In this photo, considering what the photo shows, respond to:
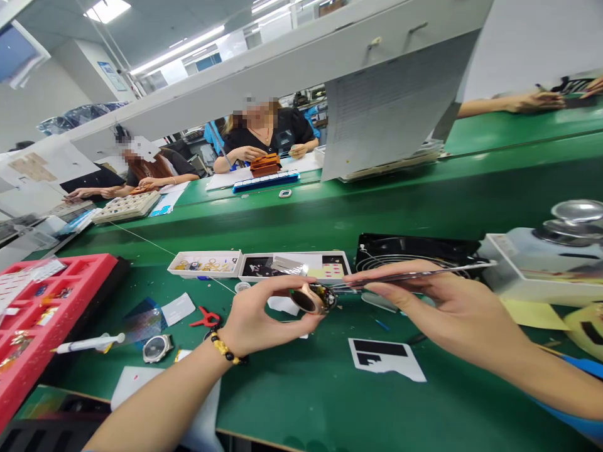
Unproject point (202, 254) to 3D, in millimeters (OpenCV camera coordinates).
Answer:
(-242, 97, 450)

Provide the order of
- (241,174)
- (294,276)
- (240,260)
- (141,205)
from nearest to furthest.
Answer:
1. (294,276)
2. (240,260)
3. (141,205)
4. (241,174)

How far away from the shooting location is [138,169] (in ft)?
3.17

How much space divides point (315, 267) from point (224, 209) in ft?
1.42

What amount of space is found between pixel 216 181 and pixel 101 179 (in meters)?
0.94

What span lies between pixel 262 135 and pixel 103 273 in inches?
40.37

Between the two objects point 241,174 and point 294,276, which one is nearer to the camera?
point 294,276

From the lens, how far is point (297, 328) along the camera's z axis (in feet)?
0.77

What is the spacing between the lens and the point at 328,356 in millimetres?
305

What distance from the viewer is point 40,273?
10.90 inches

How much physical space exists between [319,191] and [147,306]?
64.7 cm

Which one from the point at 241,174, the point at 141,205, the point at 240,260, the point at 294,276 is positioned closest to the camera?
the point at 294,276

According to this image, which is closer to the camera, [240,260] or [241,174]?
[240,260]

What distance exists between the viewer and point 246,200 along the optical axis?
706mm

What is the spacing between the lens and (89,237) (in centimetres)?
68.5

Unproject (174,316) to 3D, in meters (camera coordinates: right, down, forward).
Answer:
(-0.242, 0.243, 0.332)

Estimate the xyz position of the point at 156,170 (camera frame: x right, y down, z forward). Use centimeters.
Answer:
(-83.3, -45.2, 95.8)

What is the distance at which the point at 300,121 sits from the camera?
97.4 centimetres

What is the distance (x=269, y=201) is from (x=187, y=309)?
0.49m

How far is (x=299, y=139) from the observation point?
1.07m

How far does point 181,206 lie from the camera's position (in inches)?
29.34

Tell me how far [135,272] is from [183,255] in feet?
0.57
